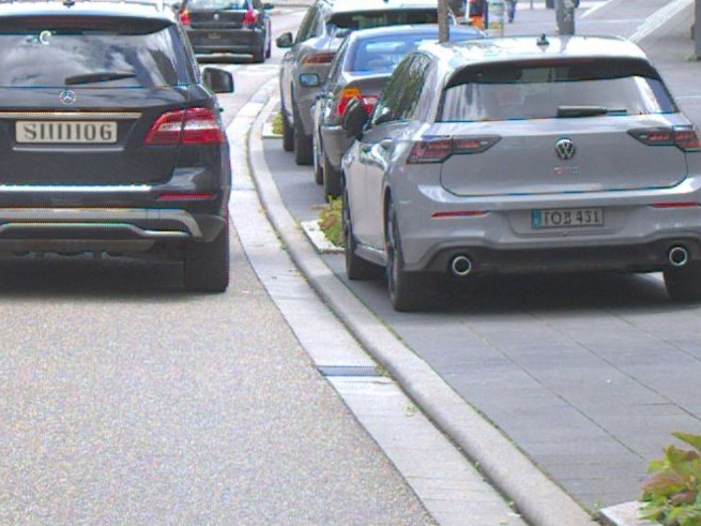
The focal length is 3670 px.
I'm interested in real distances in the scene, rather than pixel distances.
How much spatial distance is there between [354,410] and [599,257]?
4304mm

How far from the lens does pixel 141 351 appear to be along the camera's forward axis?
17.7m

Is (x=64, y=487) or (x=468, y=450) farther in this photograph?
(x=468, y=450)

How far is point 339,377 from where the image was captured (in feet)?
54.9

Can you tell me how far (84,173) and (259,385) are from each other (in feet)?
14.5

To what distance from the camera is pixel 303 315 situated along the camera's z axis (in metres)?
20.0

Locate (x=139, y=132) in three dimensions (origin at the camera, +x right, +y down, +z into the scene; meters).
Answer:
(-1.18, -0.73, 20.58)

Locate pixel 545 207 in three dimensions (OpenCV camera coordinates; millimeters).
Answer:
(1013, -289, 19230)

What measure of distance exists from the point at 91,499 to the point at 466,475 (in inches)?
65.3

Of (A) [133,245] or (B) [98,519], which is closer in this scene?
(B) [98,519]

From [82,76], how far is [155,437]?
6848mm

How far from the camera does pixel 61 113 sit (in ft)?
67.4

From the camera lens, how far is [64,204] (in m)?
20.5

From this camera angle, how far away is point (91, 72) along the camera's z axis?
67.9 feet

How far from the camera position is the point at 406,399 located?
15.9m

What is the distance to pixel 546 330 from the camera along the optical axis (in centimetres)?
1882

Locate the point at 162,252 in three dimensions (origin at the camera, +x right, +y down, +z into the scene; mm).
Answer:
(-1073, -57, 20939)

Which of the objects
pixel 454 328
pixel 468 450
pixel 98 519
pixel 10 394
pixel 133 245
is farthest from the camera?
pixel 133 245

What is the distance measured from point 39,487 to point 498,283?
7626mm

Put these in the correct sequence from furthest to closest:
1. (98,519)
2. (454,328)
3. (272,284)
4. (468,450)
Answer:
(272,284), (454,328), (468,450), (98,519)

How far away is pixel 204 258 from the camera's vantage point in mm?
21457

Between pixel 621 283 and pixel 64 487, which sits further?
pixel 621 283

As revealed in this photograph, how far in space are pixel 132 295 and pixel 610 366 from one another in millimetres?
5414
